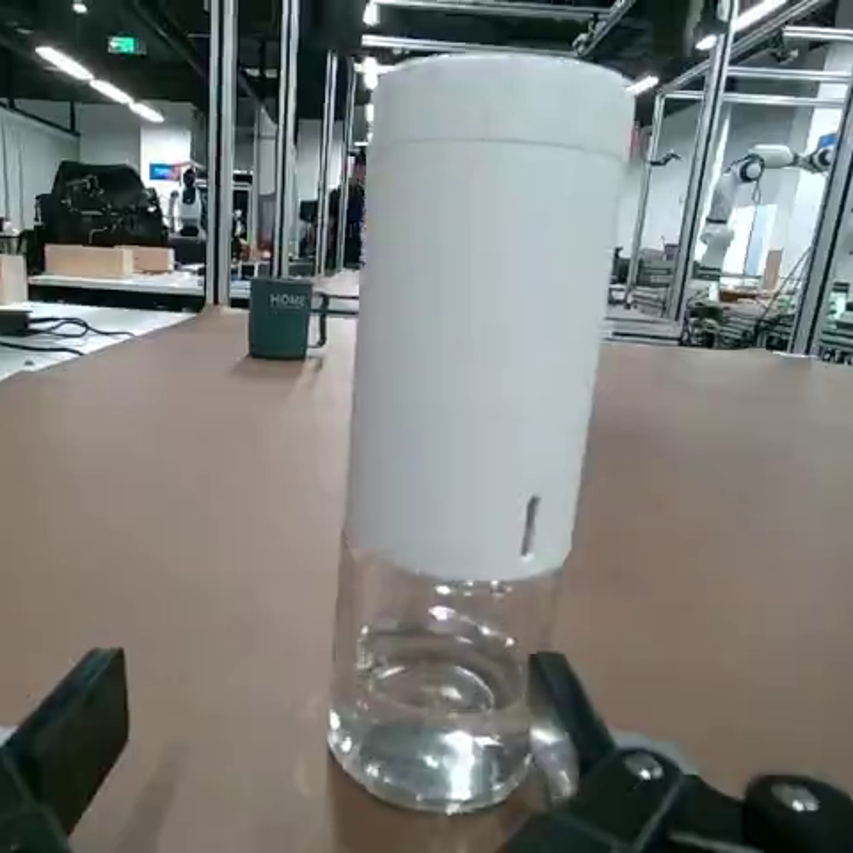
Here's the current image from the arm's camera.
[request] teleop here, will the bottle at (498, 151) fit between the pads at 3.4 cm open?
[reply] No.
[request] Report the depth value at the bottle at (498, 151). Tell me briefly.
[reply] Roughly 13.7 cm from the viewpoint.
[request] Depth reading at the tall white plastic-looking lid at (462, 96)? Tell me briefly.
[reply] 13.5 cm or so.
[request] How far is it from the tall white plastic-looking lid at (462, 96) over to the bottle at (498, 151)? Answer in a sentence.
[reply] I'd say 1.3 cm.
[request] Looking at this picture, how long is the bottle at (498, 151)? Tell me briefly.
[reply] Roughly 17.9 cm.
